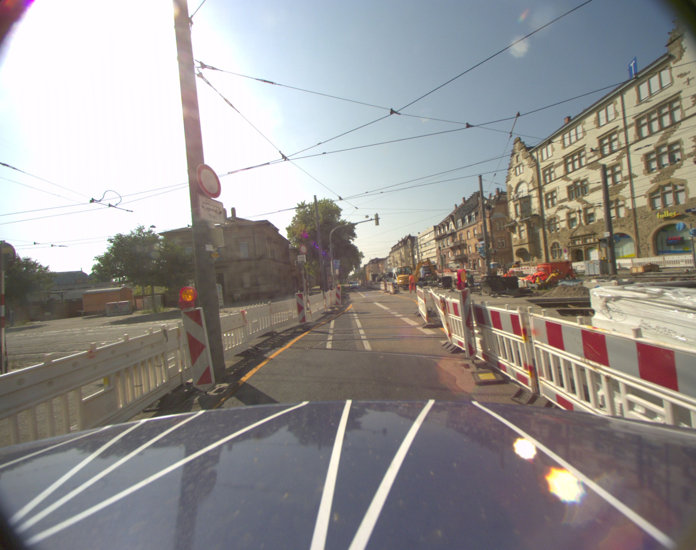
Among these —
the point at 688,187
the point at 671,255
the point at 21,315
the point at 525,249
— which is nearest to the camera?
the point at 688,187

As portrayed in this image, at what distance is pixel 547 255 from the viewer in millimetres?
36129

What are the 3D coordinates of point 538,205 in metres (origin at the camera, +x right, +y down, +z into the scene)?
(28.29, -10.82, 36.48)

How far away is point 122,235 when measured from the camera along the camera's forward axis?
23.7 metres

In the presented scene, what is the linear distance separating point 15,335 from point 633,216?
5543cm

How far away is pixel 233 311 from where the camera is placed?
19499 mm

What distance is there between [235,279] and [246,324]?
92.0ft

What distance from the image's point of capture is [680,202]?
21832mm

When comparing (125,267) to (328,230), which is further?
(328,230)

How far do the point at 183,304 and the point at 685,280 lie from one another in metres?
44.9

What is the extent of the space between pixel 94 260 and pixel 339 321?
88.5 ft

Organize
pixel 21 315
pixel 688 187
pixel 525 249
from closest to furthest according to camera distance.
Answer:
pixel 688 187, pixel 21 315, pixel 525 249

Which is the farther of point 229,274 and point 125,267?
point 229,274

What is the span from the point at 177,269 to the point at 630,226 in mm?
49218

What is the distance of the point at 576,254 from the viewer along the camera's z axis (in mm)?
32306

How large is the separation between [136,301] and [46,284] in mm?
7978

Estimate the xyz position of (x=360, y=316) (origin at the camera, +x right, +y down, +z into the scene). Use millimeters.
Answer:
(534, 1852, 11603)

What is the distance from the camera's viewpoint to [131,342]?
393 inches

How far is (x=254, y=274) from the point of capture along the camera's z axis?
3200 cm

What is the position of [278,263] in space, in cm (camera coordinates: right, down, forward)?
(-1097, -229, 3796)

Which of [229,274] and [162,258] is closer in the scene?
[162,258]

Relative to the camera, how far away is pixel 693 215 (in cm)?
2096

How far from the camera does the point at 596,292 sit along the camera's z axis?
10244mm
